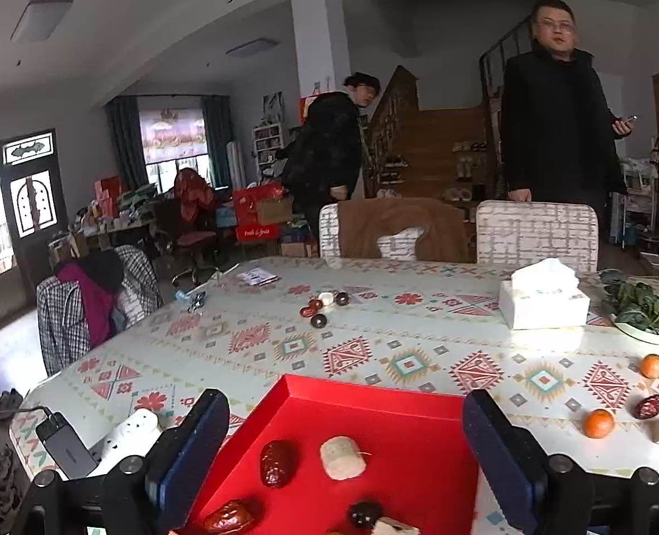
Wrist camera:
Of pixel (360, 333) and pixel (100, 194), which lies nearer to the camera?
a. pixel (360, 333)
b. pixel (100, 194)
a
Less than 100 centimeters between the lens and pixel (274, 332)?
a. Yes
b. No
a
What's the camera's distance to pixel (619, 291)?
a. 43.8 centimeters
b. 13.5 centimeters
c. 24.3 centimeters
a
Estimate the camera's range to pixel (444, 291).
a. 18.4 centimeters
b. 34.5 centimeters
c. 64.4 centimeters
c
What is the distance between pixel (444, 291) and pixel (211, 400), measured point to point?
a. 127.2 centimeters
b. 29.0 centimeters
c. 266.7 centimeters
d. 60.7 centimeters
d
Compute the norm of the vector from pixel (274, 332) to pixel (100, 194).
a. 422.4 centimeters
b. 234.6 centimeters
c. 1369.1 centimeters
d. 760.5 centimeters
a
How much extra distance from the camera does pixel (107, 138) have compared with pixel (211, 400)?
a. 1063.8 centimeters
b. 678.9 centimeters
c. 433.3 centimeters
c
